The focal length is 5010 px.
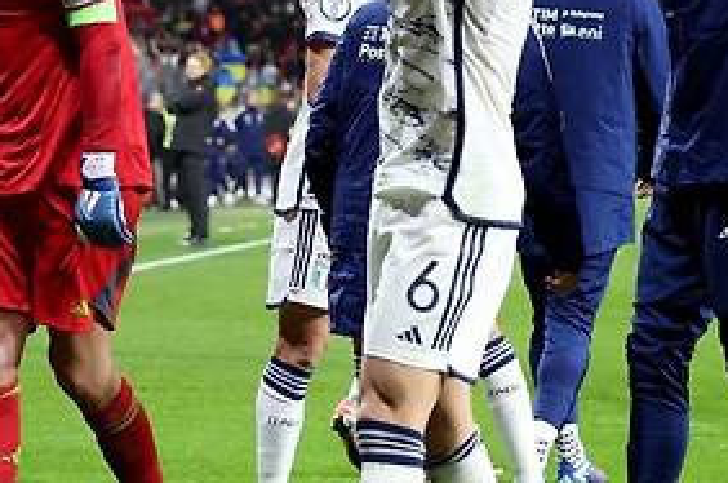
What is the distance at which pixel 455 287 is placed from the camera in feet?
40.7

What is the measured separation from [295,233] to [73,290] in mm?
2737

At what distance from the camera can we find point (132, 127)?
14993mm

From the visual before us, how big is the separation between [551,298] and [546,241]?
3699 mm

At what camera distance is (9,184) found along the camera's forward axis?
15144 mm

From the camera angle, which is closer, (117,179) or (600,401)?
(117,179)

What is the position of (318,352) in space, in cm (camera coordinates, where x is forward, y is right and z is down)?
(1823, -16, 40)

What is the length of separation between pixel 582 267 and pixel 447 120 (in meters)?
6.52

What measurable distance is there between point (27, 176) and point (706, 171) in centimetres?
206

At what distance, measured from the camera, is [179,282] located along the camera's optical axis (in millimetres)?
45306

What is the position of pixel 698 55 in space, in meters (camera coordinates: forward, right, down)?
(15.43, 1.03, -0.57)

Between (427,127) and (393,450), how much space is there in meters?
0.85

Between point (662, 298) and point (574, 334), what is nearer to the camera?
point (662, 298)

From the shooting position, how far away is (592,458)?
77.4 feet

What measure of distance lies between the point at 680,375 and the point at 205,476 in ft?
20.1

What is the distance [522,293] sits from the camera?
1708 inches

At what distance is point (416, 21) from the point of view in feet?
41.4

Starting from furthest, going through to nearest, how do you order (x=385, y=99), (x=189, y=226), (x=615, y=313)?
(x=189, y=226) > (x=615, y=313) > (x=385, y=99)

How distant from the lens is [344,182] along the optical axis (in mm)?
15809

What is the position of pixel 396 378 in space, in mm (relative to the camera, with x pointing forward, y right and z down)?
(12366, 80, 337)

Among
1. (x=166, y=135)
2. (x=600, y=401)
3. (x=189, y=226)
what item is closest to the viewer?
(x=600, y=401)

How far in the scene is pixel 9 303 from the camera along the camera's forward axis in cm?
1512

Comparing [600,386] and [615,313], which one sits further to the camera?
[615,313]
